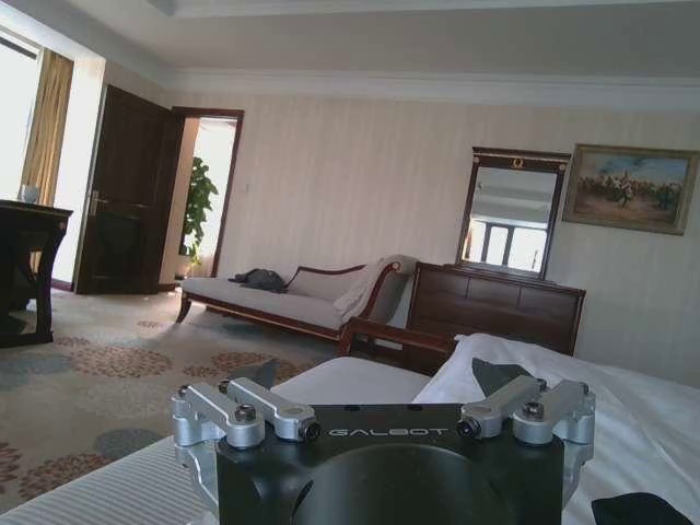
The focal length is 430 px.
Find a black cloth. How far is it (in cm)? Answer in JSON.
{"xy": [260, 279], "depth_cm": 386.5}
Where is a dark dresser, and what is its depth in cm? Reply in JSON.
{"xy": [455, 300], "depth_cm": 317.6}
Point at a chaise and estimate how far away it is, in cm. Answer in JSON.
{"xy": [341, 303], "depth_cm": 340.0}
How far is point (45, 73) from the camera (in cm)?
420.2
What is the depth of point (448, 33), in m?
3.007
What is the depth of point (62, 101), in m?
4.219
